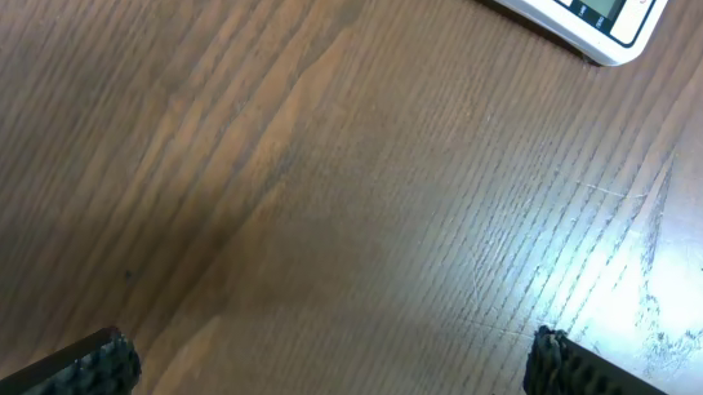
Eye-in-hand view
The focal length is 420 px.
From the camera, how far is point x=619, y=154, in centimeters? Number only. 22.3
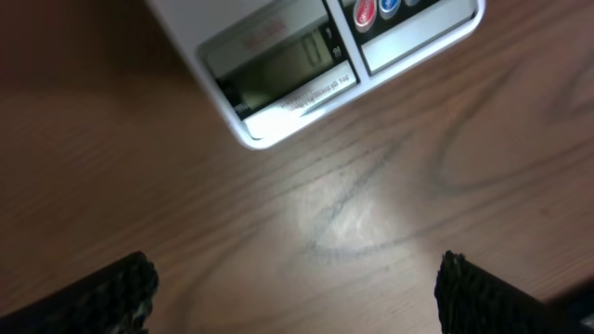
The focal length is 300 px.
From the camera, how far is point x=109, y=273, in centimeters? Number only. 7.7
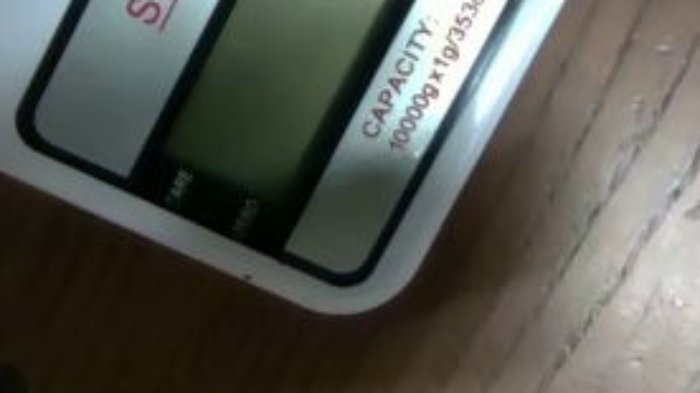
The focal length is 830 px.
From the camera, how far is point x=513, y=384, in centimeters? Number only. 15.0
